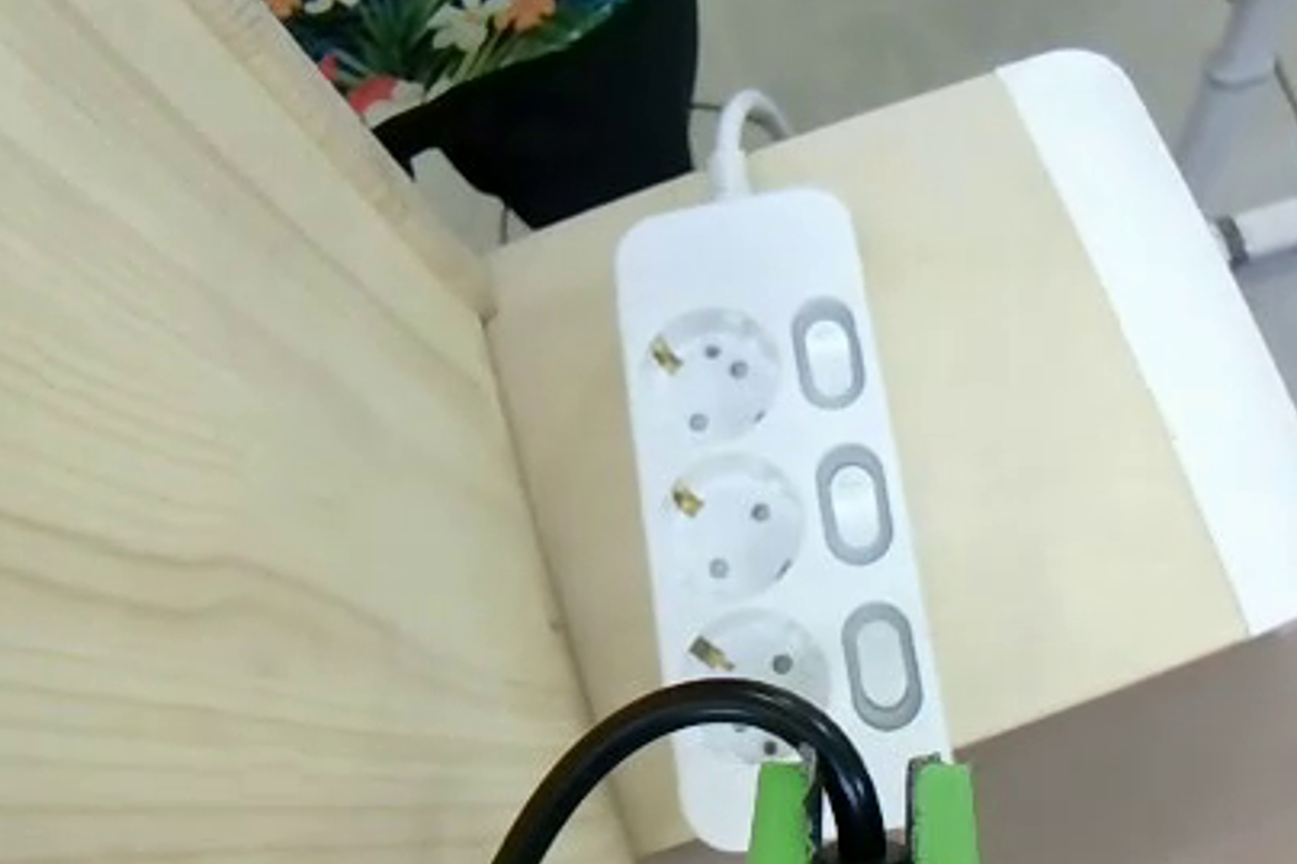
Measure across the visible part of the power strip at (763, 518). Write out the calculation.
True size ≈ 7.1 cm
Endpoints: (645, 540), (904, 494)
Size in pixels = sqrt((904 - 645)^2 + (540 - 494)^2) = 263 px
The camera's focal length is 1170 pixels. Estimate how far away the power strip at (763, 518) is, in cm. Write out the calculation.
Distance from the camera = focal length * true size / size in pixels = 1170 * 7.1 / 263 = 31.6 cm
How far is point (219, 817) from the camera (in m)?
0.132
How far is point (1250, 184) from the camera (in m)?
1.378
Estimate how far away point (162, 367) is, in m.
0.154
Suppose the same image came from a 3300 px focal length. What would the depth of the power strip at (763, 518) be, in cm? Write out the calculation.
Distance from the camera = focal length * true size / size in pixels = 3300 * 7.1 / 263 = 89.1 cm
